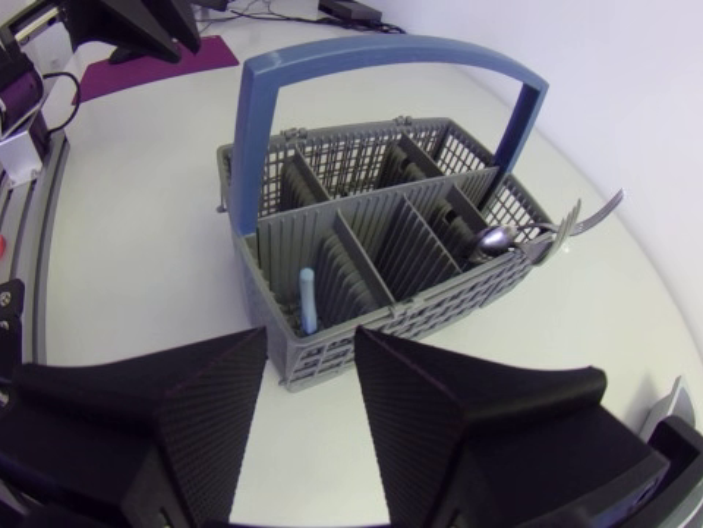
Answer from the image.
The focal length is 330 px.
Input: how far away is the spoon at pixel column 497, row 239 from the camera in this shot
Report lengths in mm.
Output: It's 200 millimetres away.
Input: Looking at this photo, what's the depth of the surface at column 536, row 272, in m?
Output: I'd estimate 0.366 metres.
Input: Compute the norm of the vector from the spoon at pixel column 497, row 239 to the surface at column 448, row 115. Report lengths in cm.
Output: Approximately 44.8 centimetres.
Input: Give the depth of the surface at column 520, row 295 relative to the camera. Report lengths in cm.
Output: The surface at column 520, row 295 sits about 33.9 centimetres away.
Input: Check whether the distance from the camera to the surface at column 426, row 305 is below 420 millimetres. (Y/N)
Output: Y
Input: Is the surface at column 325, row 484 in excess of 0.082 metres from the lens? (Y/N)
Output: Y
